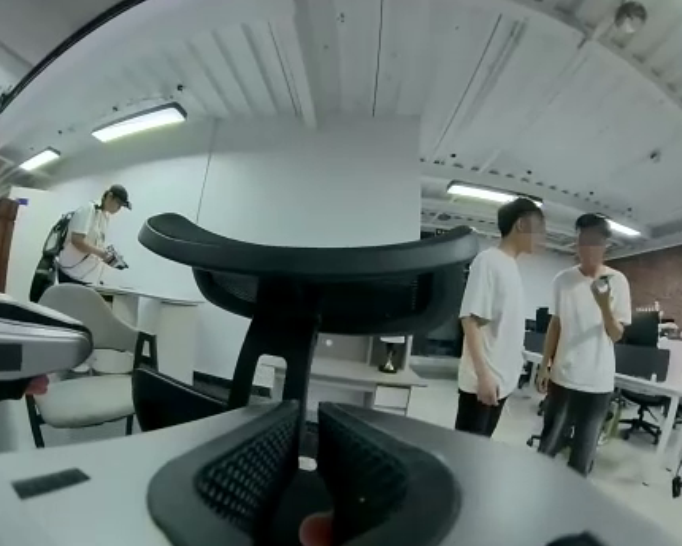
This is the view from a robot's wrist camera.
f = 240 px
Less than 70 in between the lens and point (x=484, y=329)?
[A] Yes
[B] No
A
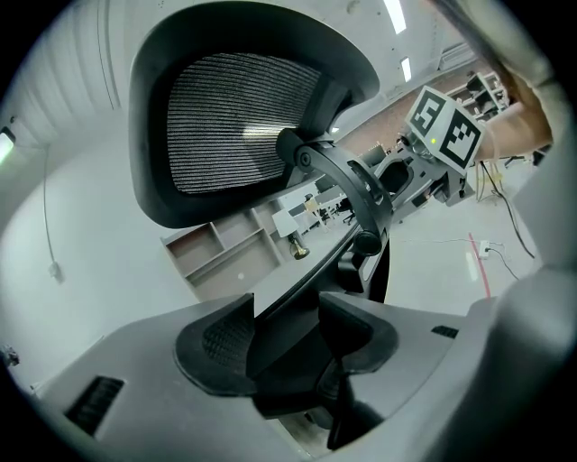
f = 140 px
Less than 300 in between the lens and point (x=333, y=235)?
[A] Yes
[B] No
A
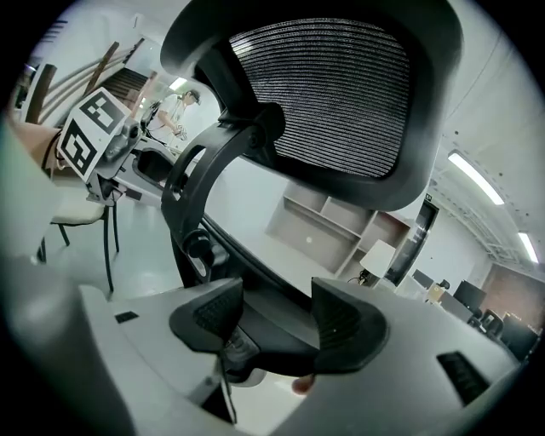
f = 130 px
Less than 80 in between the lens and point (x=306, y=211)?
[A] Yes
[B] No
A
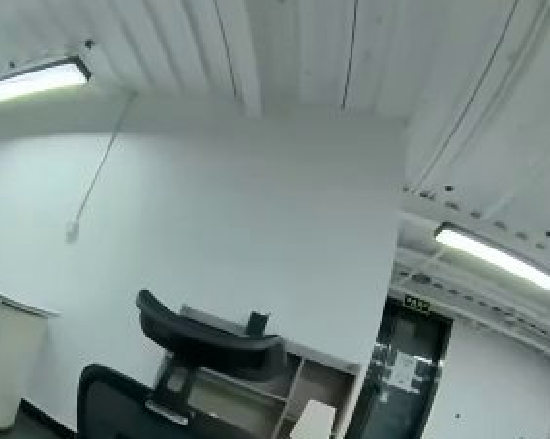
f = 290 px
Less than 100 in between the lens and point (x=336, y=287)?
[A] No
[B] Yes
B
